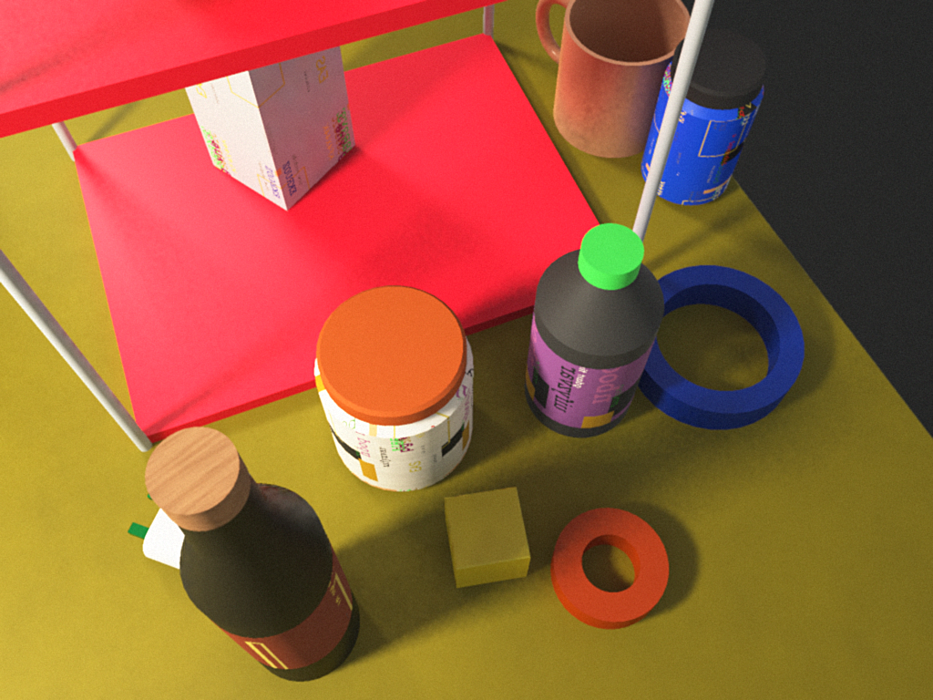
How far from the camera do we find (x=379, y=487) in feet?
1.703

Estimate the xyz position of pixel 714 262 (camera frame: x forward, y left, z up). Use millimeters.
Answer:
(605, -168, 60)

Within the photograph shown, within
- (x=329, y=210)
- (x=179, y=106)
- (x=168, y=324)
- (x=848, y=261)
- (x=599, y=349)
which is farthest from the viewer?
(x=848, y=261)

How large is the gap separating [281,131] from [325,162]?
6.5 centimetres

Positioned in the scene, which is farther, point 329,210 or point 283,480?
point 329,210

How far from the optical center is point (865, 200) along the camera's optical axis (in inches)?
70.70

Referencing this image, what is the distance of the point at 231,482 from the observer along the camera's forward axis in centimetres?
28.5

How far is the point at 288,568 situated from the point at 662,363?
28.1 cm

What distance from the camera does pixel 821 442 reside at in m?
0.542

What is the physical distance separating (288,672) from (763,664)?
0.822 feet

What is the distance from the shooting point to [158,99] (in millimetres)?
677

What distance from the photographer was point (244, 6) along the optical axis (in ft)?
1.109

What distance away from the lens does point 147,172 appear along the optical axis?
629 mm

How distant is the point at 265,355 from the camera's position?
0.558 metres

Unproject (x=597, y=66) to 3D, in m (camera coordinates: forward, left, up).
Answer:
(0.582, -0.085, 0.184)

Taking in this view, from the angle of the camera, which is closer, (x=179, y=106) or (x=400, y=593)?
(x=400, y=593)

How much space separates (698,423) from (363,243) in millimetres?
246
